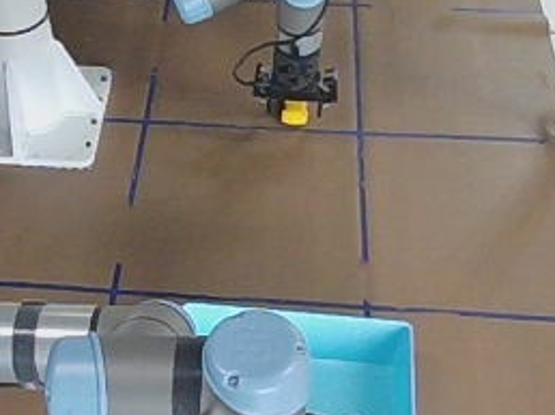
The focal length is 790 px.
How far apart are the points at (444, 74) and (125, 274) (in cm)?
78.3
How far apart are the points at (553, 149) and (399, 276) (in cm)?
43.4
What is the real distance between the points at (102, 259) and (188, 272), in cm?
14.5
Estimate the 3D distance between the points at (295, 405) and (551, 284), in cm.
85.4
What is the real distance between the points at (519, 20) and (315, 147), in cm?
59.1
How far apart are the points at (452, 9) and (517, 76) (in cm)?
24.2
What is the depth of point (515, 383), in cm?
116.0
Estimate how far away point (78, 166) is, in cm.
141.0
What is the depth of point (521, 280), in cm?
127.0
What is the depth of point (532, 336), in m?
1.212
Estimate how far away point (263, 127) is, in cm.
147.2
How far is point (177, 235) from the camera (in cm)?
132.2
